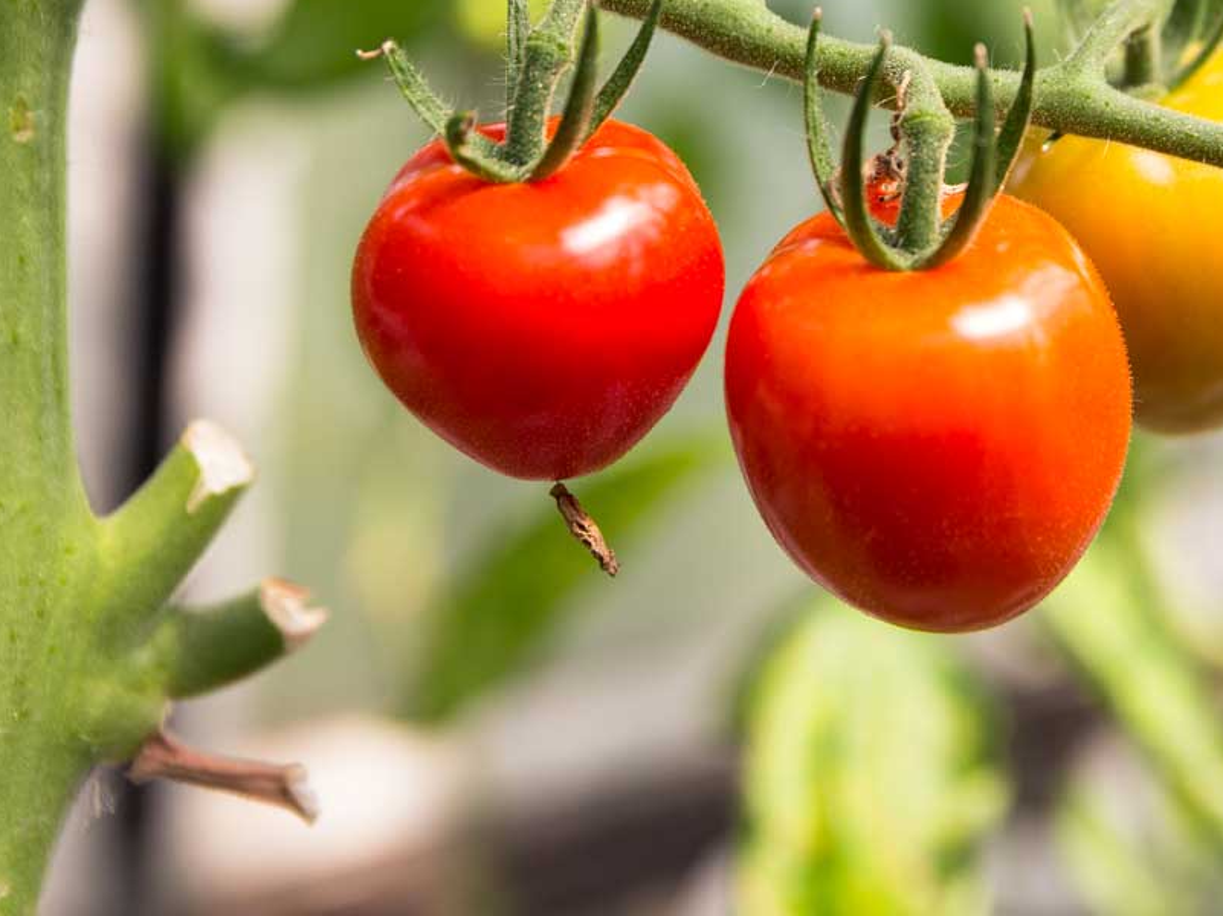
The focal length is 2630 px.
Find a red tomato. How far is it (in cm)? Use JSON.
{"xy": [932, 419], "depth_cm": 24.0}
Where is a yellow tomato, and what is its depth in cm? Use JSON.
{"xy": [1197, 248], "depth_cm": 28.9}
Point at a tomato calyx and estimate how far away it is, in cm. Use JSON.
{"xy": [538, 78], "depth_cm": 23.9}
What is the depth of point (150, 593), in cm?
26.2
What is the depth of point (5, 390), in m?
0.252
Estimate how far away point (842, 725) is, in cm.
53.5
